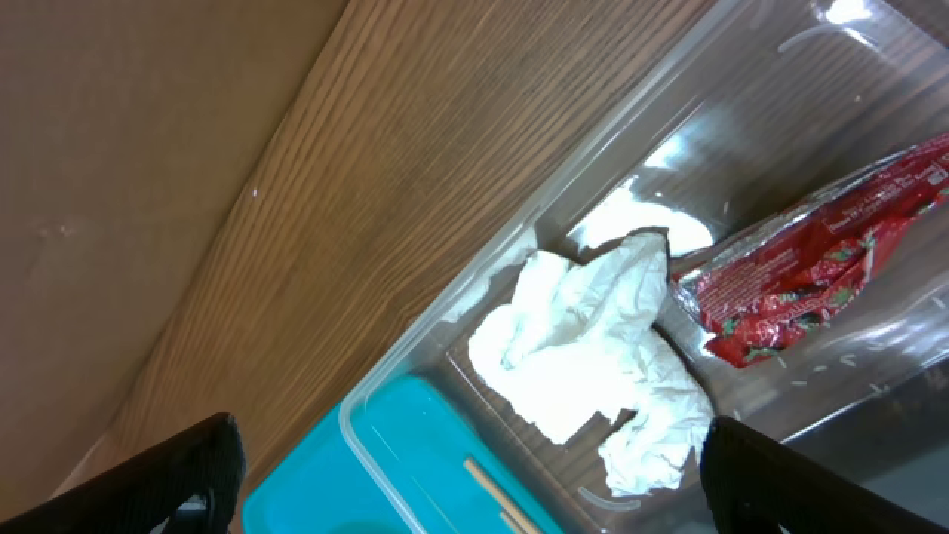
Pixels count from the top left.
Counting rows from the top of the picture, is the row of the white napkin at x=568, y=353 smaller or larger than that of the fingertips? smaller
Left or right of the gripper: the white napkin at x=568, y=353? right
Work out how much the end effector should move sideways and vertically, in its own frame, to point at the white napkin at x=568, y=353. 5.3 cm right, then 8.2 cm down
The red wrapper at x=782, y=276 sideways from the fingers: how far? 13.7 cm right
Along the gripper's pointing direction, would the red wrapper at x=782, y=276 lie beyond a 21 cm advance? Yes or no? no
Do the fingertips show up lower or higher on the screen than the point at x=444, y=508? higher
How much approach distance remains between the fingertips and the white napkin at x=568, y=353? ~14.8 cm
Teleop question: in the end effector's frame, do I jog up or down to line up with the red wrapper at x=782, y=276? down
